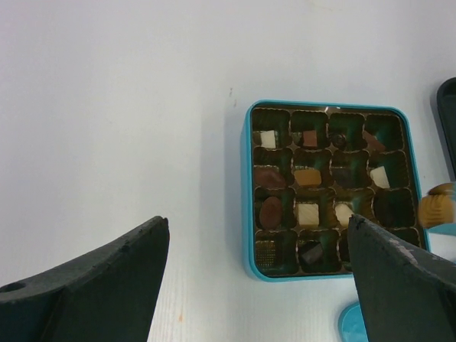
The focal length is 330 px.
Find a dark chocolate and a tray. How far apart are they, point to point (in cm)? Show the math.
Dark chocolate: at (271, 213), depth ≈ 34.3 cm
Tray: at (277, 245), depth ≈ 32.9 cm
Offset across the image ≈ 3.0 cm
Depth offset = 34.3 - 32.9 = 1.4 cm
Distance = √(offset across the image² + depth offset²) = √(3.0² + 1.4²) = 3.3 cm
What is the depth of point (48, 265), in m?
0.321
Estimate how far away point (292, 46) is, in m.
0.440
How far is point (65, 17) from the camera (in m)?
0.399
